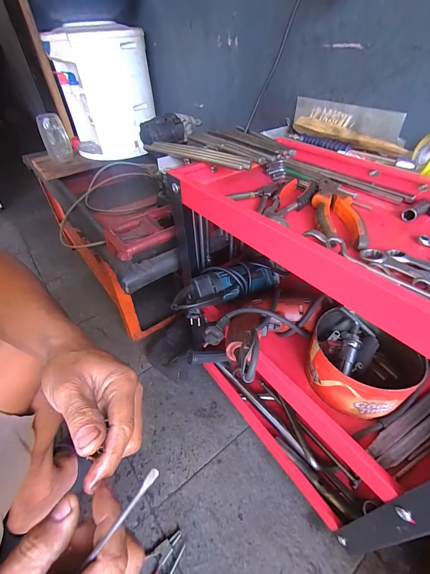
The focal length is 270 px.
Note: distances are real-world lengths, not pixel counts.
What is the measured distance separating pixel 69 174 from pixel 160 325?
1.821ft

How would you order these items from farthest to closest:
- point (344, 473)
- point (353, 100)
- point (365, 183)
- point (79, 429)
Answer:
point (344, 473) > point (353, 100) > point (365, 183) > point (79, 429)

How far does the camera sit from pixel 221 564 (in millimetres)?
501

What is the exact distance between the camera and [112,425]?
21.6cm

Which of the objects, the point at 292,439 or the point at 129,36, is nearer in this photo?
the point at 292,439

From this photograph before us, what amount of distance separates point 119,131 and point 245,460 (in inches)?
39.36

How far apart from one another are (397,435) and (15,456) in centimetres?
53.5

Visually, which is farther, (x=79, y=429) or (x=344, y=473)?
(x=344, y=473)

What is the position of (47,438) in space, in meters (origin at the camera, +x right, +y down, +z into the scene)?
(-0.274, 0.246, 0.447)

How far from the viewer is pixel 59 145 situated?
0.867m

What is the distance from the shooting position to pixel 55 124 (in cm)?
84.5

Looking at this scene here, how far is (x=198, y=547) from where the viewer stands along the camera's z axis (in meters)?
0.516

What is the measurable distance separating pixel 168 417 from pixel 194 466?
0.129 meters

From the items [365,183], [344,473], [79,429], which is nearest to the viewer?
[79,429]

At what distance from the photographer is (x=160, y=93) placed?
91.6cm

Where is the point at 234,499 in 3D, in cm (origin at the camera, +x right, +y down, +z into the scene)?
(4.1, 44.0, 56.8)

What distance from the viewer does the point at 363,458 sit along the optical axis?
339 mm

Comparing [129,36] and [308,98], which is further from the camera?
[129,36]

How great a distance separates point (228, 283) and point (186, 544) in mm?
499

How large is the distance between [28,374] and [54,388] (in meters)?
0.201

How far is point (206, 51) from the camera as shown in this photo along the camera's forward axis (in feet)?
2.462

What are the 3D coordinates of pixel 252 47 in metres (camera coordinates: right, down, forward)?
(0.091, -0.575, 0.659)

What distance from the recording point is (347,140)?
0.456m
